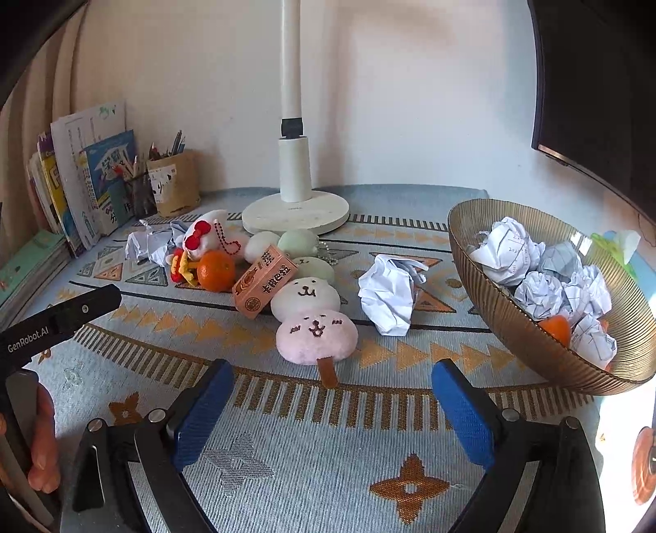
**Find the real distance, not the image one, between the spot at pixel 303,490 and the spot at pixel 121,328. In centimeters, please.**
Roughly 22.8 cm.

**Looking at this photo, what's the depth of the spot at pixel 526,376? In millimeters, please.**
Roughly 149 mm.

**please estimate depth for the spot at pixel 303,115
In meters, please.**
Roughly 0.348 m.

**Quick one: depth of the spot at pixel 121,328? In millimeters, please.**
Roughly 191 mm.

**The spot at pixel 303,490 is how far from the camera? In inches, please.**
Roughly 4.2 in.

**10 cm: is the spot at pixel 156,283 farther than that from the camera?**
Yep.

